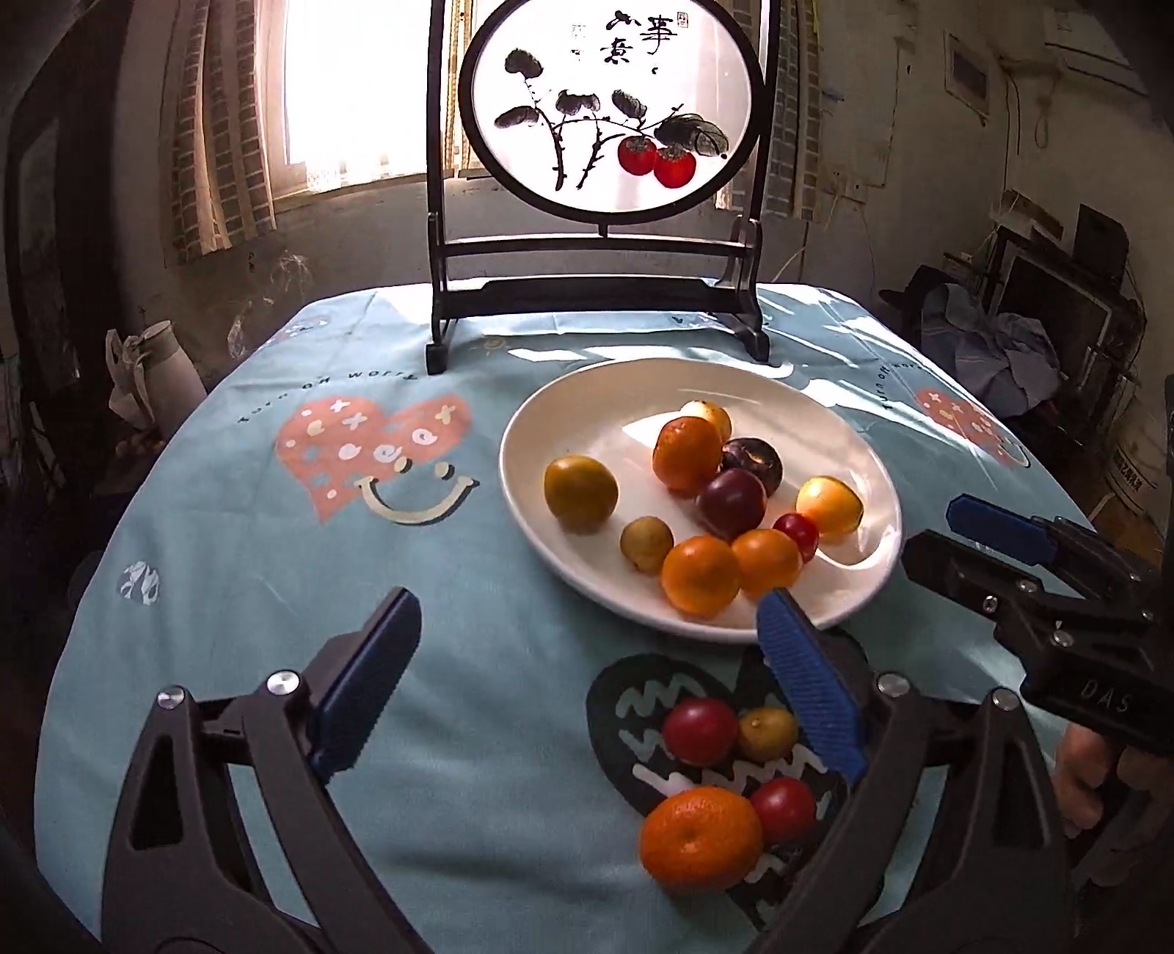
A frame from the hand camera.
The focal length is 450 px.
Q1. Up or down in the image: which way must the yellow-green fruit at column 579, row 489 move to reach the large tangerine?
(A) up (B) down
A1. B

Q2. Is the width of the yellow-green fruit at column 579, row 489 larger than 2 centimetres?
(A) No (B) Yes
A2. B

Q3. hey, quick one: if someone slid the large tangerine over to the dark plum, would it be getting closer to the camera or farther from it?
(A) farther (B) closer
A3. A

